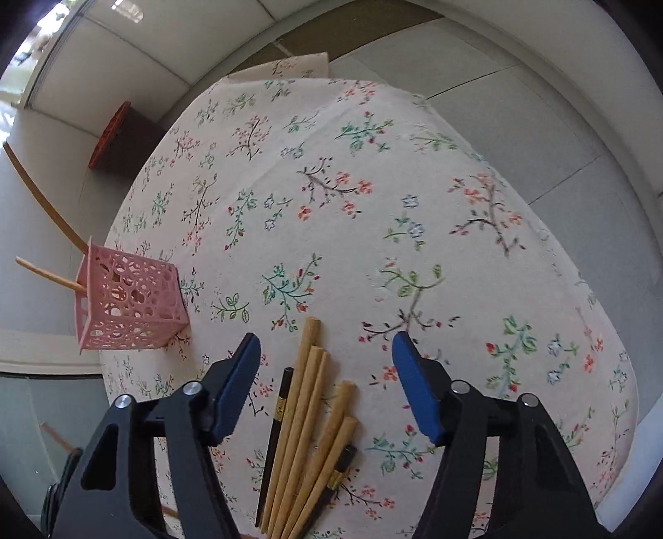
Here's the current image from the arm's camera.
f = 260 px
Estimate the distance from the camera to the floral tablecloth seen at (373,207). Maybe 0.154 m.
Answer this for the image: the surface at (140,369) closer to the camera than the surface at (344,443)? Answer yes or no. no
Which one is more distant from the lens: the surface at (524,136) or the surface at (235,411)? The surface at (524,136) is further.
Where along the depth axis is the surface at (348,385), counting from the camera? Somewhere near 0.141 m.
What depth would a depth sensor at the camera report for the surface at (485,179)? It's about 0.130 m away.
